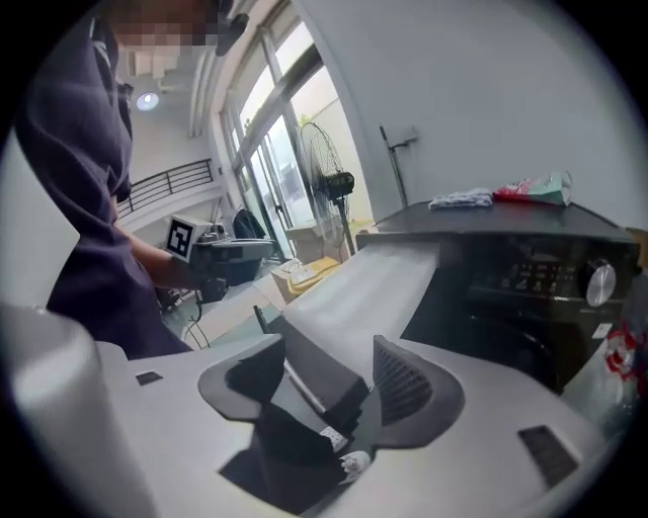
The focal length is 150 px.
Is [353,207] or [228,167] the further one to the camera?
[228,167]

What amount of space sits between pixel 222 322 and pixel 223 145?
14.765 ft

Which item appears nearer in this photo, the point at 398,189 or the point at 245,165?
the point at 398,189

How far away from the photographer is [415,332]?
282 mm

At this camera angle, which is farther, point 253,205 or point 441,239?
point 253,205

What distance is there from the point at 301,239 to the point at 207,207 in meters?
4.450

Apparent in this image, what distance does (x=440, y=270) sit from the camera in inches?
9.67

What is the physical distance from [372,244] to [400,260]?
0.355 ft

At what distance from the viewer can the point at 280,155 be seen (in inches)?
82.31

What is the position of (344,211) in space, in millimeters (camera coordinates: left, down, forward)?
(-124, -341, 1063)

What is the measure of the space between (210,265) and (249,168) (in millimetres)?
3621

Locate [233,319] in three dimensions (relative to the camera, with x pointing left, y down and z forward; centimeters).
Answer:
(142.6, 90.7, 202.4)

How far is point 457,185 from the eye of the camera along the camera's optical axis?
2.162 feet

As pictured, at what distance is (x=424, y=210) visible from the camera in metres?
0.432

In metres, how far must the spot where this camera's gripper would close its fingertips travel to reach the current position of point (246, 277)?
0.216

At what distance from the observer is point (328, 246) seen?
1377 millimetres

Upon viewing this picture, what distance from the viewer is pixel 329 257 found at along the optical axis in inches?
55.84

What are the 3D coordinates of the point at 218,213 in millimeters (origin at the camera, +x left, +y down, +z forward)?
(3504, -1465, 4198)

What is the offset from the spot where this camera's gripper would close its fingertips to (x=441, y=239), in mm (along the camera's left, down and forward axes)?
(-205, -88, 122)

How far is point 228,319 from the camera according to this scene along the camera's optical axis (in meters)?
2.065

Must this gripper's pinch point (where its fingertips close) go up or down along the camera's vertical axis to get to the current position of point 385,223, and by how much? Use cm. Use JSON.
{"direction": "up", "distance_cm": 15.7}

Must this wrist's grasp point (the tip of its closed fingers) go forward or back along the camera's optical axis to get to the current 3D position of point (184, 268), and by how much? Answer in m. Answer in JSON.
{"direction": "forward", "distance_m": 0.097}

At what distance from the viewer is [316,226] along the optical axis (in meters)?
1.421

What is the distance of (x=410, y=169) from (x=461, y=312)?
3.003ft

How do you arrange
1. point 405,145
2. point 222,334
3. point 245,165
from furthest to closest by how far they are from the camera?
point 245,165
point 222,334
point 405,145

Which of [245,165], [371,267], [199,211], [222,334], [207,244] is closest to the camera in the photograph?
[207,244]

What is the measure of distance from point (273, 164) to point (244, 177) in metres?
1.643
